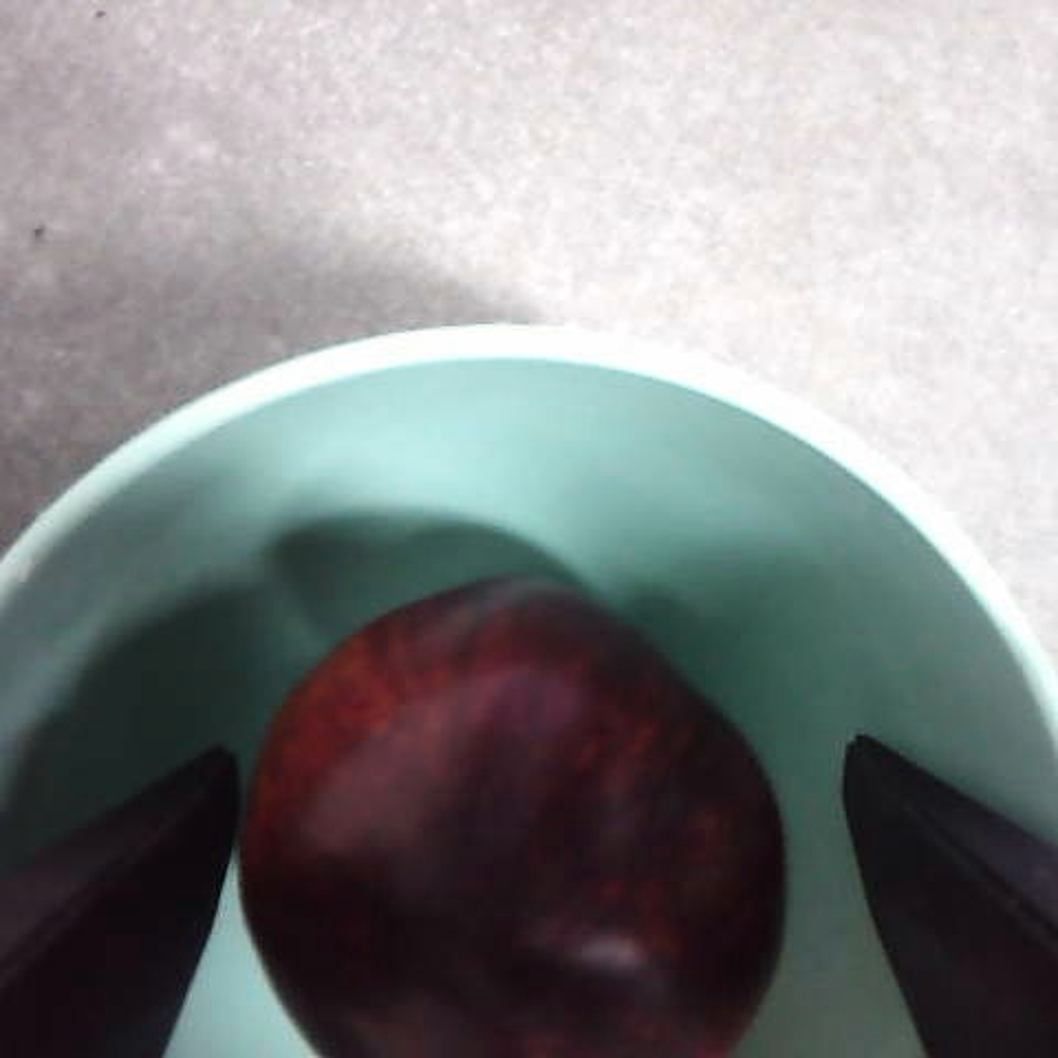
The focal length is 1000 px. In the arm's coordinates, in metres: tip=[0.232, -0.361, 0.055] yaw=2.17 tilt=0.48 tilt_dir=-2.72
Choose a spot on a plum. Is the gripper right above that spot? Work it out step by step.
Plum: pixel (512, 823)
Where the gripper would land: (553, 771)
Error right in the image ≈ -0.007 m
Error up in the image ≈ -0.001 m
Image right, in the arm's axes = (cos(yaw), sin(yaw)) = (cos(2.17), sin(2.17)) = (-0.564, 0.826)
Image up, in the arm's axes = (-sin(yaw), cos(yaw)) = (-0.826, -0.564)
Move = error right × image right + error up × image up = -0.007 × (-0.564, 0.826) + (-0.001) × (-0.826, -0.564) = (0.005, -0.005) m
New position = tip + move = (0.232, -0.361) + (0.005, -0.005) = (0.237, -0.366) m
Length of the move = √(0.005² + (-0.005)²) = 0.007 m
Lined up (within 0.02 m)? 0.007 < 0.02, so yes
